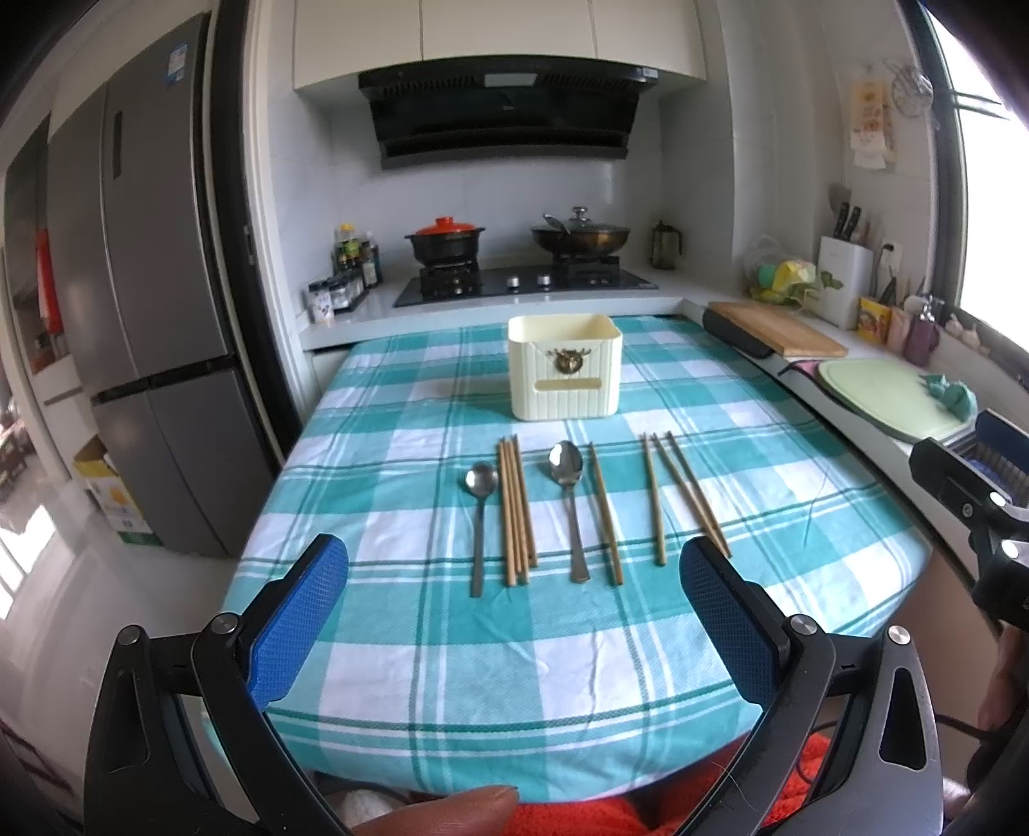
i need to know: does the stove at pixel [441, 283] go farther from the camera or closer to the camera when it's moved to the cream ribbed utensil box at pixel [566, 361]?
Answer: Closer
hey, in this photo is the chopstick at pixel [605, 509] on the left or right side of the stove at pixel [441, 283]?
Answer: Right
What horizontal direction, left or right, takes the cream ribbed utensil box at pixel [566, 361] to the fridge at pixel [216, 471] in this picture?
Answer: Left
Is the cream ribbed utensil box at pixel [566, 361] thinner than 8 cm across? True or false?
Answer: False
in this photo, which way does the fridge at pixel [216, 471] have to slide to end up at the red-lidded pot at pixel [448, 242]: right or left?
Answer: Right
